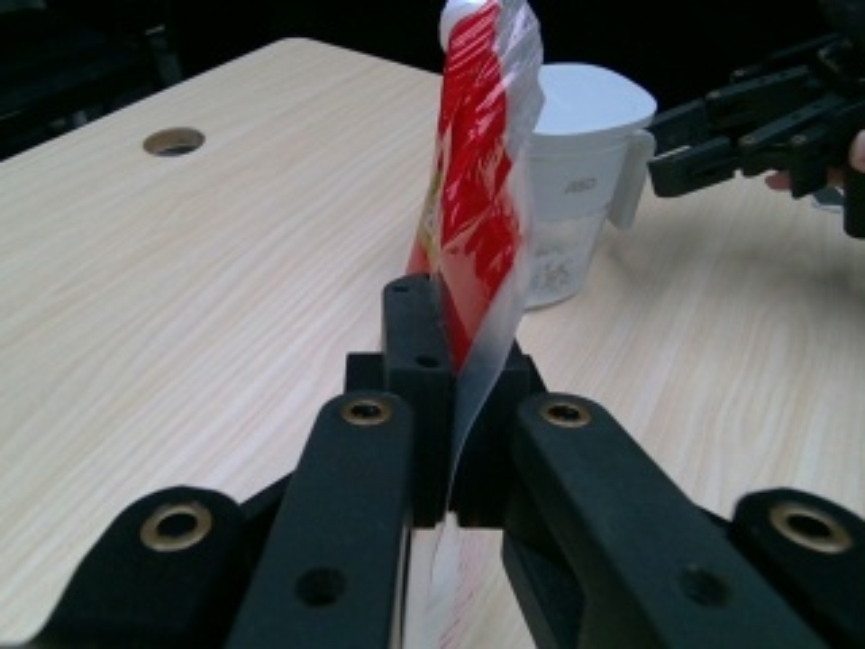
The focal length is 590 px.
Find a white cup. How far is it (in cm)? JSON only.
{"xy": [590, 141], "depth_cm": 27.2}
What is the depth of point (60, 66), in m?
1.058
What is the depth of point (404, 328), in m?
0.097
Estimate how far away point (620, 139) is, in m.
0.283
